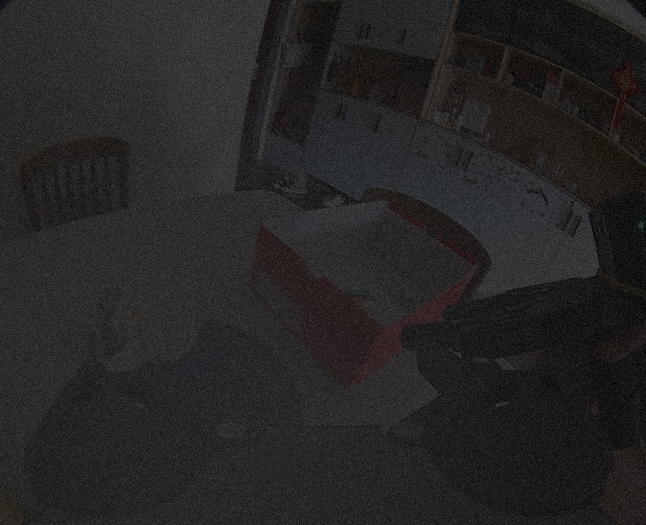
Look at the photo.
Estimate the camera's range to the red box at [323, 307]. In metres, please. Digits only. 0.32
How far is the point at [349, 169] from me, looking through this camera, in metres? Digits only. 2.37
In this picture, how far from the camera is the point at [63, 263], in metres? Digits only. 0.35
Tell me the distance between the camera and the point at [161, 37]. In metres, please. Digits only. 0.74
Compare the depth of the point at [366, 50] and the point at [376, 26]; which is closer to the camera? point at [376, 26]
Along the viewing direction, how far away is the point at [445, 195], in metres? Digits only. 1.87
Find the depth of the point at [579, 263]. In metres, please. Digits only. 1.34
